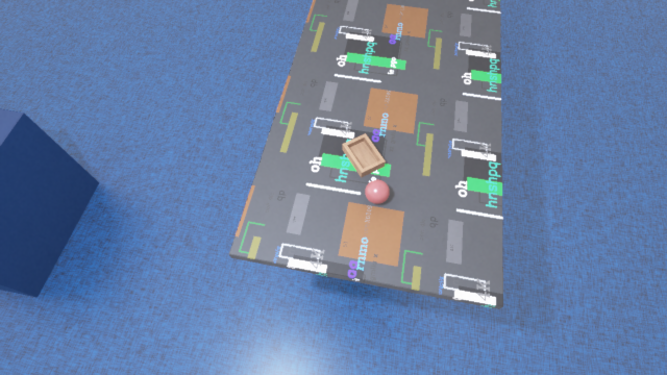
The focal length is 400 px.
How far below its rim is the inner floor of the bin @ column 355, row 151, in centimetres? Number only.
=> 1.6
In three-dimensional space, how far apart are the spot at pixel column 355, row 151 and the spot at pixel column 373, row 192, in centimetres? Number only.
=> 14.9
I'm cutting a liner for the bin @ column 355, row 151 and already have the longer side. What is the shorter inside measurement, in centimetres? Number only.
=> 5.0
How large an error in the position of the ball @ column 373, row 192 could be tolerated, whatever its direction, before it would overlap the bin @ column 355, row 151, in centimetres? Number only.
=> 3.6
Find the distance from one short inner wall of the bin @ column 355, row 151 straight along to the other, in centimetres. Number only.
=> 7.8
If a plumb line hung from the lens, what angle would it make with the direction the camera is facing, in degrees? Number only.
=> 28
